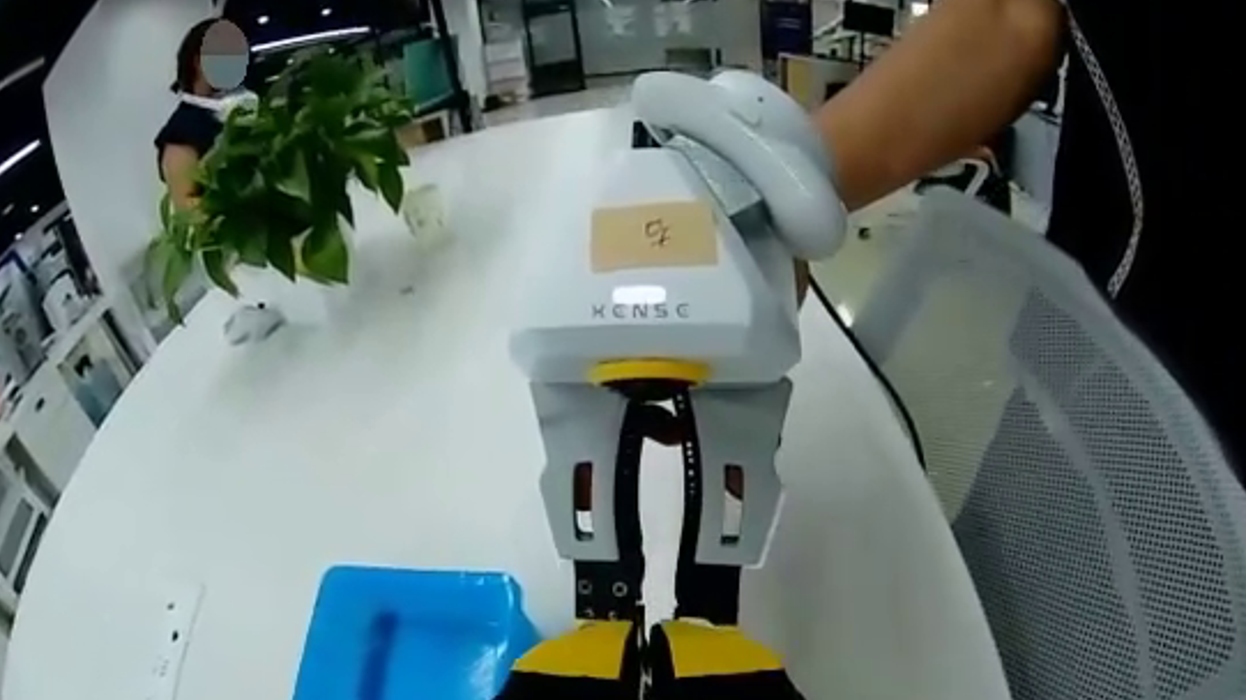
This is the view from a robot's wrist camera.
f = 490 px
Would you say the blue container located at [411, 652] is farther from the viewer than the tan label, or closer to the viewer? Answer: farther
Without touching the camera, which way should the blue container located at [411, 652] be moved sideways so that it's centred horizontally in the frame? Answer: right
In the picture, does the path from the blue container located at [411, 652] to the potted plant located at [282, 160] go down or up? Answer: up
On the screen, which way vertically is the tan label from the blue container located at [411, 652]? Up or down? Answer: up
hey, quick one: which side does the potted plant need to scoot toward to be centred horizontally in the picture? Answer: right
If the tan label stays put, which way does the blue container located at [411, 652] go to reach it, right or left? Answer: right
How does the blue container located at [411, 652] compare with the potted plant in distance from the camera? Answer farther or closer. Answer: closer
